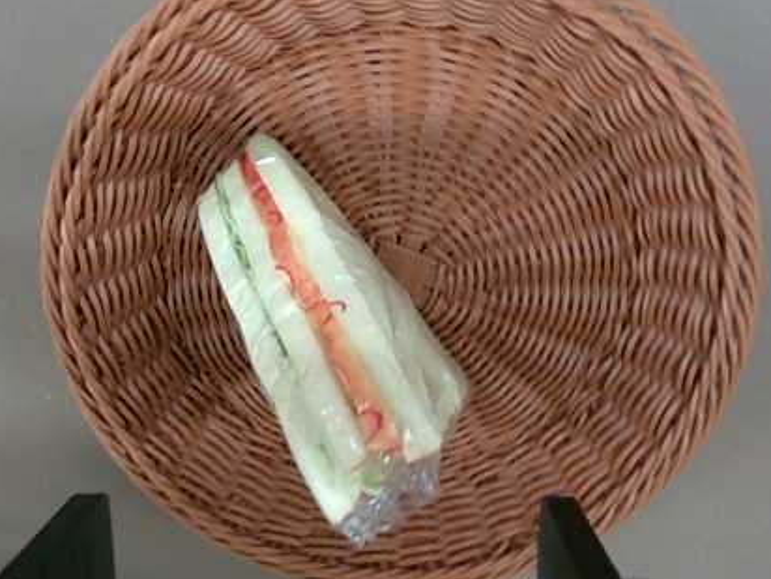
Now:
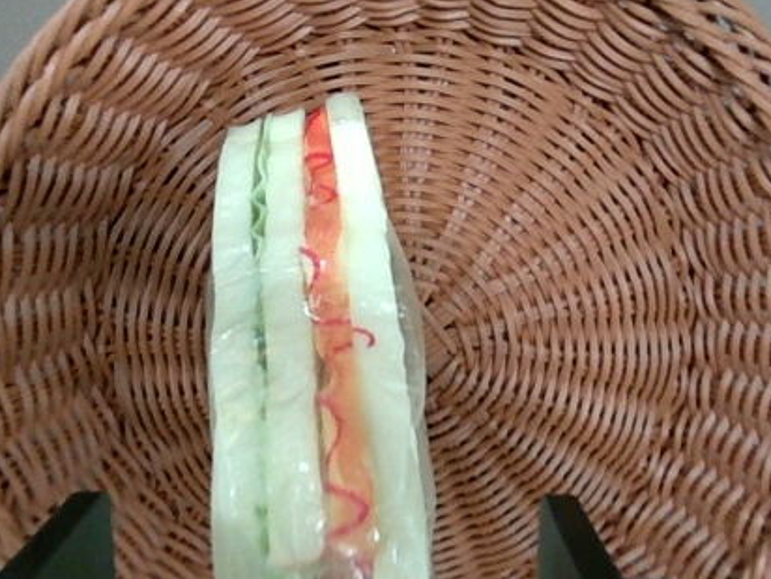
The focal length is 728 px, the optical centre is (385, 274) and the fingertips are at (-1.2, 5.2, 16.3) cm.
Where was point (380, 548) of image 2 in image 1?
[400, 435]
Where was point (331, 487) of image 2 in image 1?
[357, 412]
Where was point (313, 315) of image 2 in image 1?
[302, 307]
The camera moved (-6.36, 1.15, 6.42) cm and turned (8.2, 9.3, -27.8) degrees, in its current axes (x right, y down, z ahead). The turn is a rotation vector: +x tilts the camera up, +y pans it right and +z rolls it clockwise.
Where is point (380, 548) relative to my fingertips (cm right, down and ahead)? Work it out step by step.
In image 1: (400, 435)
Lens distortion: small
With the camera's turn undone = (400, 435) rotated by (-8.2, -9.3, 27.8) degrees = (176, 507)
Parallax in x = 176 - 380 = -204 px
Pixels from centre = 176 - 385 = -209 px
Depth = (focal length * move right - pixels from centre * move ahead) / parallax = (728 * (-6.36) - (-209) * 6.42) / (-204) = (-4630.08 - (-1341.78)) / (-204) = -3288.3 / (-204) = 16.1 cm
Right of the camera = (x - centre x) * depth / focal length = (380 - 385) * 16.1 / 728 = -0.1 cm
Down from the camera = (y - centre y) * depth / focal length = (548 - 274) * 16.1 / 728 = 6.1 cm
From the fingertips = (right, down, depth) - fingertips = (-0.1, 6.1, 16.1) - (-1.2, 5.2, 16.3) = (1.1, 0.9, -0.2) cm
Between the fingers? yes
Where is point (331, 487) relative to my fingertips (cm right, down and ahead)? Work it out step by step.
In image 1: (357, 412)
Lens distortion: small
With the camera's turn undone = (357, 412) rotated by (-8.2, -9.3, 27.8) degrees = (146, 464)
Parallax in x = 146 - 331 = -185 px
Pixels from centre = 146 - 385 = -239 px
Depth = (focal length * move right - pixels from centre * move ahead) / parallax = (728 * (-6.36) - (-239) * 6.42) / (-185) = (-4630.08 - (-1534.38)) / (-185) = -3095.7 / (-185) = 16.7 cm
Right of the camera = (x - centre x) * depth / focal length = (331 - 385) * 16.7 / 728 = -1.2 cm
Down from the camera = (y - centre y) * depth / focal length = (487 - 274) * 16.7 / 728 = 4.9 cm
From the fingertips = (right, down, depth) - fingertips = (-1.2, 4.9, 16.7) - (-1.2, 5.2, 16.3) = (0.0, -0.3, 0.4) cm
Between the fingers? yes
